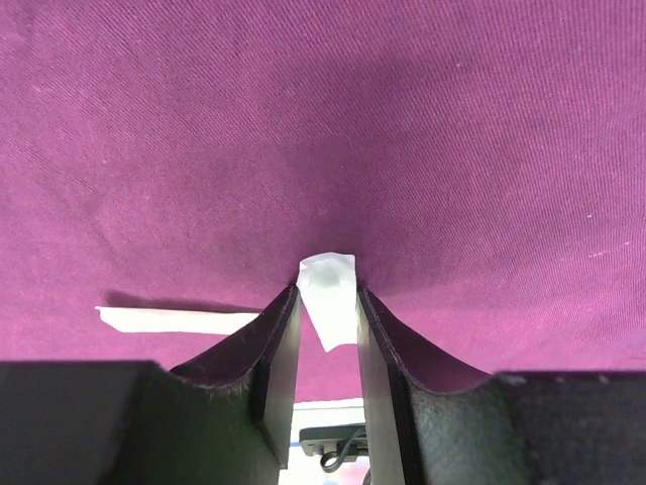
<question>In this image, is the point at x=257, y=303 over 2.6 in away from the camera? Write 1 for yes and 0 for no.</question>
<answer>1</answer>
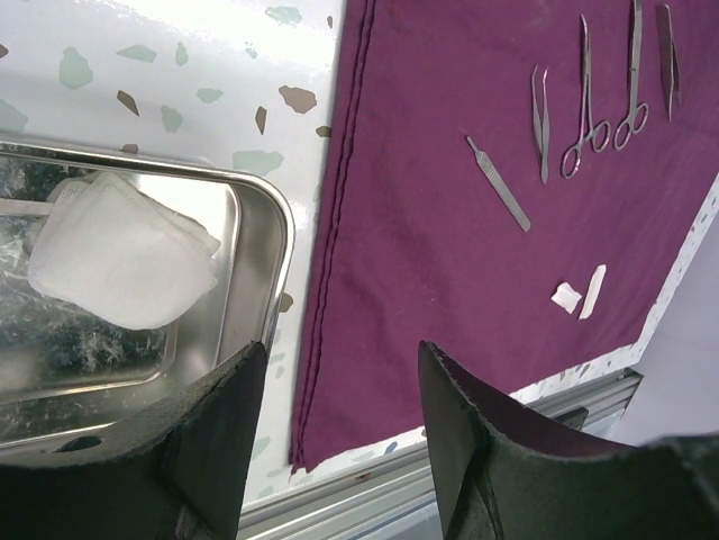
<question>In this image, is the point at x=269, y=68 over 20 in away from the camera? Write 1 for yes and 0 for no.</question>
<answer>0</answer>
